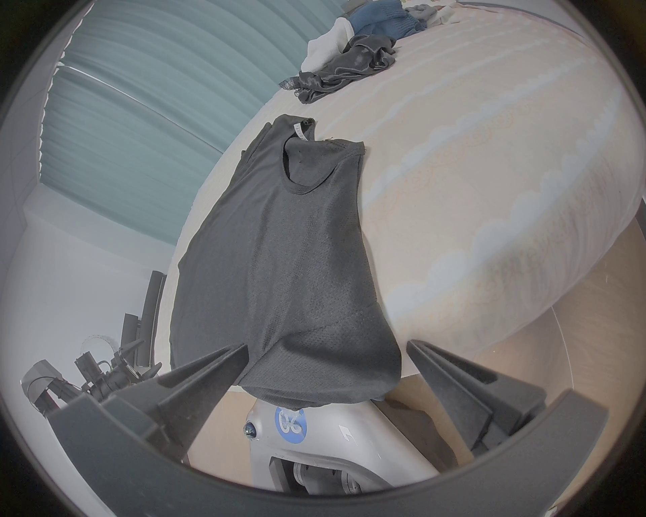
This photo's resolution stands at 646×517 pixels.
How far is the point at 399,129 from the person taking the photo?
0.127 m

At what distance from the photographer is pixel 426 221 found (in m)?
0.092

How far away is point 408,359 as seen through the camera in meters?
0.084

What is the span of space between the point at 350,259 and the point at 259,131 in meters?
0.630

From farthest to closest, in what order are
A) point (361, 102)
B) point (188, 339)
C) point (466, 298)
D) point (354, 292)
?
1. point (188, 339)
2. point (361, 102)
3. point (354, 292)
4. point (466, 298)

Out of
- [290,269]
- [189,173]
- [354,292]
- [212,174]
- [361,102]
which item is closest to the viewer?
[354,292]

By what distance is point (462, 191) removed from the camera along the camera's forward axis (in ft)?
0.267

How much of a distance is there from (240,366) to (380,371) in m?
0.078

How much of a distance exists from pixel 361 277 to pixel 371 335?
0.035 metres

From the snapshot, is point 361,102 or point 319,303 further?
point 361,102

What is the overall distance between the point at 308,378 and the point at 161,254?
9.454 feet

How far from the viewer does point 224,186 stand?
1.546 ft

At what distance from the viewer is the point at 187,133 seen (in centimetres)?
109.2

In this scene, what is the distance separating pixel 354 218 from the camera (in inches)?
4.80

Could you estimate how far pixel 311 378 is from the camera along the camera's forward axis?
10.2 cm

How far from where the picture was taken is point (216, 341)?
199 mm

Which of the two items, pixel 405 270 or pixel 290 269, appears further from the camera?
pixel 290 269

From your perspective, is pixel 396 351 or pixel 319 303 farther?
pixel 319 303

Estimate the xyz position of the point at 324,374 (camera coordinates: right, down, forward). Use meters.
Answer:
(0.001, 0.072, 0.096)

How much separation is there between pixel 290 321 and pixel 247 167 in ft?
1.239

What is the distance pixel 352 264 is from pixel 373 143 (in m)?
0.117

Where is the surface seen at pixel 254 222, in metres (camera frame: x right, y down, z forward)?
(-0.095, -0.050, 0.230)

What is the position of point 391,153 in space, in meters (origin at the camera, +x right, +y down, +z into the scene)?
(0.056, -0.085, 0.124)
